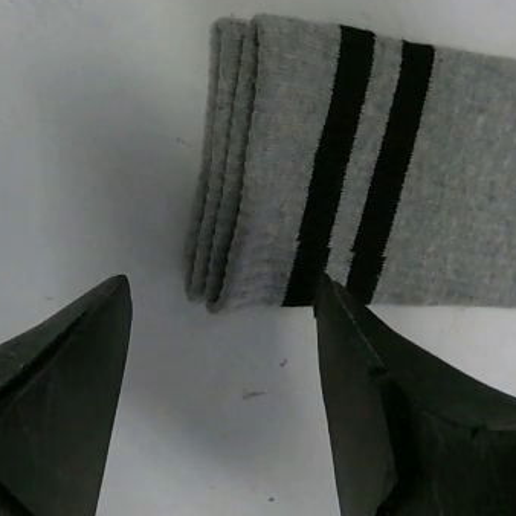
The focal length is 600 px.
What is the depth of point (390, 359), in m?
0.092
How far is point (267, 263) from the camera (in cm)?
17.8
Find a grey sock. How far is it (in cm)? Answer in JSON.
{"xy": [419, 173], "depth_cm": 18.1}
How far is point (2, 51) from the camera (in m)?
0.143
